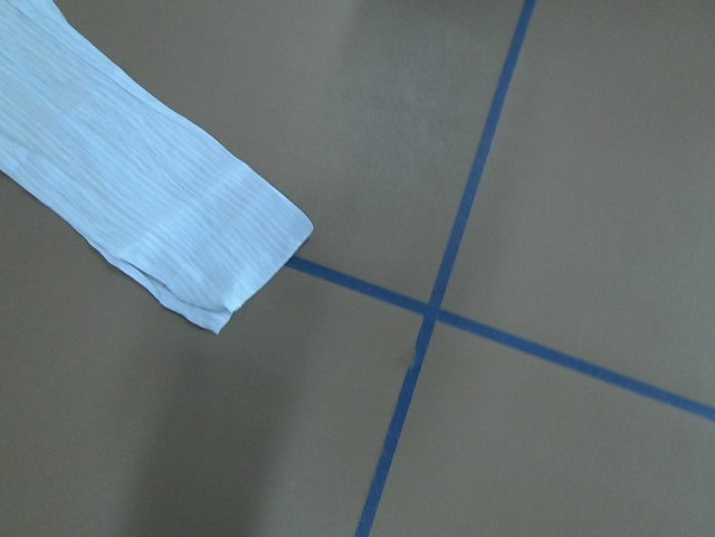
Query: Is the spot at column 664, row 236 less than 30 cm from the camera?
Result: No
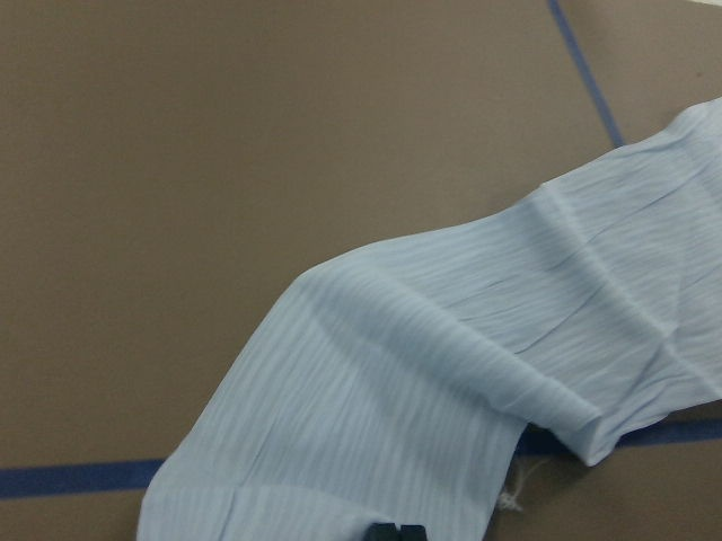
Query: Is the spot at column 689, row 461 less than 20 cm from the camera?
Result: No
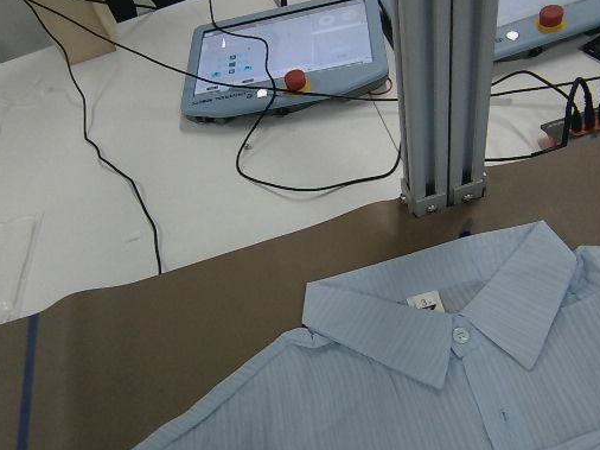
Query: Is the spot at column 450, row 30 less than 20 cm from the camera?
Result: No
